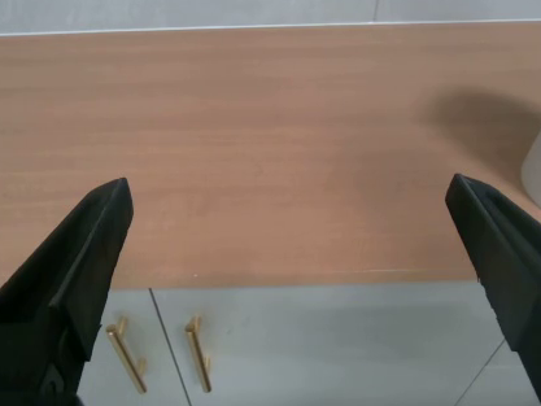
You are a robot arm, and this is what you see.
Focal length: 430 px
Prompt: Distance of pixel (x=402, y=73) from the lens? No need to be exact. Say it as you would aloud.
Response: Seventy centimetres.

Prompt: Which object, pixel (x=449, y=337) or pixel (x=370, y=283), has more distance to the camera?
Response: Pixel (x=449, y=337).

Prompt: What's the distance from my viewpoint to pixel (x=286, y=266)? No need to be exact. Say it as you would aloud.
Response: Thirty-nine centimetres.

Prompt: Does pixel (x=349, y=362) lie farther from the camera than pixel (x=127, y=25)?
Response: No.

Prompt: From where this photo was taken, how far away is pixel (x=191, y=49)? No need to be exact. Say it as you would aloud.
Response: Seventy-seven centimetres.

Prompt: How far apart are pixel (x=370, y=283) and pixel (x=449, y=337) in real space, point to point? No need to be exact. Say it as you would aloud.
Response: Nineteen centimetres.

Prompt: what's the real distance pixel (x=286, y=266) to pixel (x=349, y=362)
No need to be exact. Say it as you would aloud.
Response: Twenty-three centimetres.

